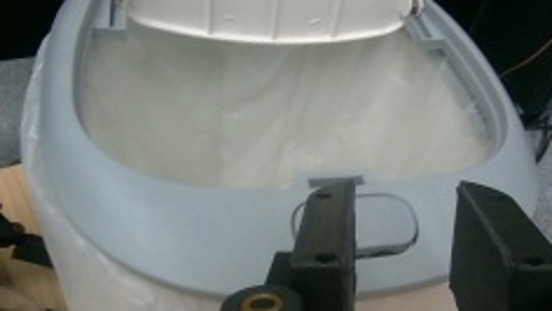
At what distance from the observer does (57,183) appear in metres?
0.167

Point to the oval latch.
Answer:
(363, 225)

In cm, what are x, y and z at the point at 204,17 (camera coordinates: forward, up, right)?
(26.4, 6.7, -3.3)

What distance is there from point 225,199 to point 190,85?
0.178 metres

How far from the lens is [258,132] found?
1.150 ft

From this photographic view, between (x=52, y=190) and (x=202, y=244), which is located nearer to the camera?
(x=202, y=244)

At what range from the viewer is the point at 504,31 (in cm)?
144.6

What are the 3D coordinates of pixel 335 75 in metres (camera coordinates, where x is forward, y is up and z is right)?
(0.328, 0.050, 0.039)

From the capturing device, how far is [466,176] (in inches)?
6.93

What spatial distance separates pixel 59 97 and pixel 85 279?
62 millimetres

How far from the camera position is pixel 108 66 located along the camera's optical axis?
0.814ft

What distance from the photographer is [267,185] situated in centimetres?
37.1

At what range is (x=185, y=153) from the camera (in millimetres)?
347

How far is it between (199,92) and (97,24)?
106 mm

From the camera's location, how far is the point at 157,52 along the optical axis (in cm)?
29.8

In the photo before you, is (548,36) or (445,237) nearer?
(445,237)

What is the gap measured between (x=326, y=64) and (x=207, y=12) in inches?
3.49

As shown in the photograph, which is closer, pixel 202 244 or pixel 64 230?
pixel 202 244
